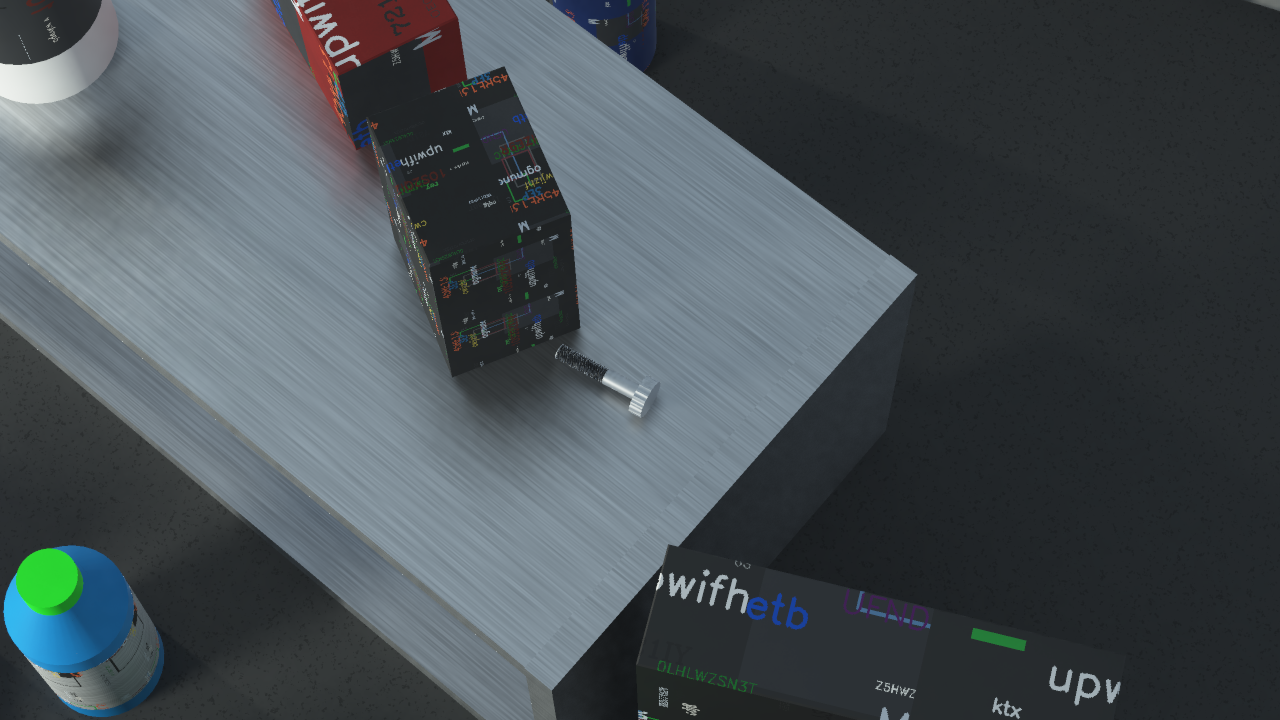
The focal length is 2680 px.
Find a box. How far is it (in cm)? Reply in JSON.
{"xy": [478, 220], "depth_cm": 115.1}
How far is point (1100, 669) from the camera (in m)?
1.130
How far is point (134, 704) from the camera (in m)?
1.415
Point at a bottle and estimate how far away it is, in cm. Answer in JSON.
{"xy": [84, 630], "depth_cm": 131.5}
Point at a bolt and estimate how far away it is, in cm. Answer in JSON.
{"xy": [613, 380], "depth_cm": 124.5}
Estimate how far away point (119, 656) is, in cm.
134.9
